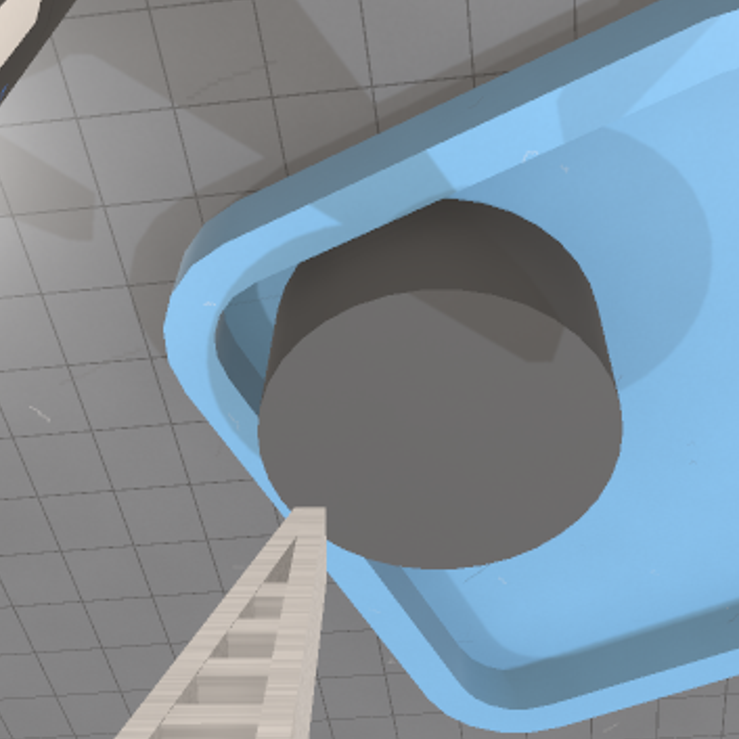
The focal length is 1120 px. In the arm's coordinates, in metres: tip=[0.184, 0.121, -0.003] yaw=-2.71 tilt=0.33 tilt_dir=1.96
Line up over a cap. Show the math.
Cap: at (440, 390)
Where the gripper would land: (513, 352)
Offset right in the image ≈ -0.010 m
Offset up in the image ≈ -0.007 m
Image right, in the arm's axes = (cos(yaw), sin(yaw)) = (cos(-2.71), sin(-2.71)) = (-0.908, -0.418)
Image up, in the arm's axes = (-sin(yaw), cos(yaw)) = (0.418, -0.908)
Move = offset right · image right + offset up · image up = -0.010 · (-0.908, -0.418) + (-0.007) · (0.418, -0.908) = (0.006, 0.011) m
Goal = tip + move = (0.184, 0.121) + (0.006, 0.011) = (0.190, 0.132) m
Distance to move = √(0.006² + 0.011²) = 0.013 m
Already lined up (within 0.02 m)? 0.013 < 0.02, so yes
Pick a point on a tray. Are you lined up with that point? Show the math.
Tray: at (714, 323)
Where the gripper would land: (513, 352)
Offset right in the image ≈ 0.037 m
Offset up in the image ≈ -0.013 m, ignoring height (the point only appears above the landing spot because of the viewpoint)
Image right, in the arm's axes = (cos(yaw), sin(yaw)) = (cos(-2.71), sin(-2.71)) = (-0.908, -0.418)
Image up, in the arm's axes = (-sin(yaw), cos(yaw)) = (0.418, -0.908)
Move = offset right · image right + offset up · image up = 0.037 · (-0.908, -0.418) + (-0.013) · (0.418, -0.908) = (-0.039, -0.004) m
Goal = tip + move = (0.184, 0.121) + (-0.039, -0.004) = (0.145, 0.117) m
Distance to move = √((-0.039)² + (-0.004)²) = 0.039 m
Lined up (within 0.02 m)? 0.039 ≥ 0.02, so no
